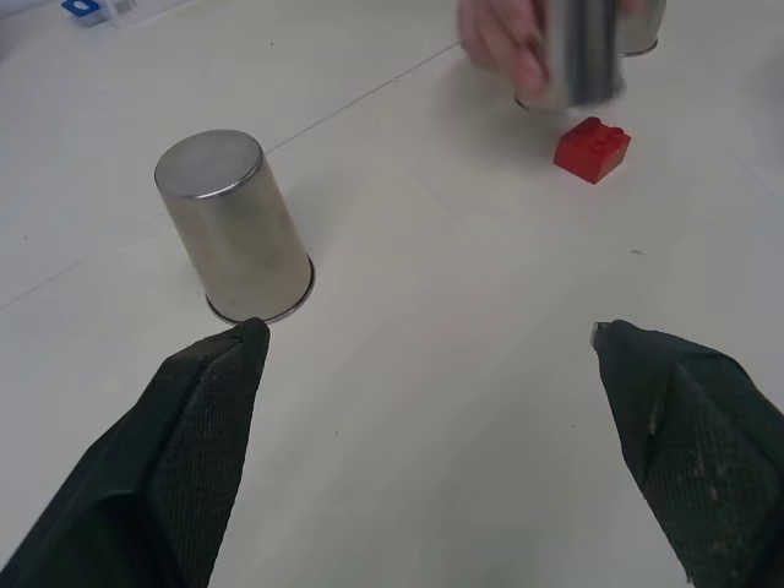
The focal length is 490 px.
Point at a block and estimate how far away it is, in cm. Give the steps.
Pixel: (592, 150)
Endpoints: (564, 135), (620, 163)
Apparent size = √((620 - 564)² + (163 - 135)²) = 63 px
True size ≈ 3.8 cm
Depth = focal length · true size / apparent size = 490 · 3.8 / 63 = 29.6 cm
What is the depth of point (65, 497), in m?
0.06
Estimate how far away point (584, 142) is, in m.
0.29
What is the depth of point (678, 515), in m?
0.07
